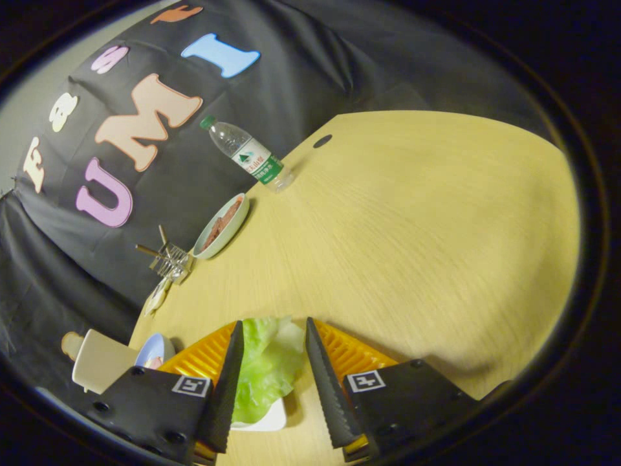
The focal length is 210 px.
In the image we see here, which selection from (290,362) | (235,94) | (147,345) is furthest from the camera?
(235,94)

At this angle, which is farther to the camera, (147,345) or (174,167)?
(174,167)

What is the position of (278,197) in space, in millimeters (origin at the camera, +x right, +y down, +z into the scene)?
(-64, -85, 426)

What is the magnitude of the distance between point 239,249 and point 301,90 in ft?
2.01

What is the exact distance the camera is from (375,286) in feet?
0.49

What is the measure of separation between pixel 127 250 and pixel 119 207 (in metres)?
0.24

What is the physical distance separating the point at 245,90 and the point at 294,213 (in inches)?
23.13

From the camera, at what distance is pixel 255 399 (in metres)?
0.10

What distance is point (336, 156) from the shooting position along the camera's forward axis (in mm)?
375

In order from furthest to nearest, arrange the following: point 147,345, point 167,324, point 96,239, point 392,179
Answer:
point 96,239 → point 167,324 → point 147,345 → point 392,179

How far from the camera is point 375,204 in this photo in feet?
0.70

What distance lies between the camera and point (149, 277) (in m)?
0.78

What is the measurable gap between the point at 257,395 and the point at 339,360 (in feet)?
0.27

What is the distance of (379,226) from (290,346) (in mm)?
139

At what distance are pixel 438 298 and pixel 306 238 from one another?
0.17 meters

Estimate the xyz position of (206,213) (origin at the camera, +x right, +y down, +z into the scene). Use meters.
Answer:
(-0.395, -0.091, 0.738)

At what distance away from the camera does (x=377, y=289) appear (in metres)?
0.14

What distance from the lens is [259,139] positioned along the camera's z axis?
64.1 centimetres

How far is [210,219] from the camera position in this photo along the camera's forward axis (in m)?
0.75

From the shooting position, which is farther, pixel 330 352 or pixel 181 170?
pixel 181 170

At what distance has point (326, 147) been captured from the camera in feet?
1.47

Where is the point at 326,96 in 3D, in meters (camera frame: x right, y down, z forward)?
(0.077, -0.526, 0.578)

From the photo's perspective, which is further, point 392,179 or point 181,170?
point 181,170
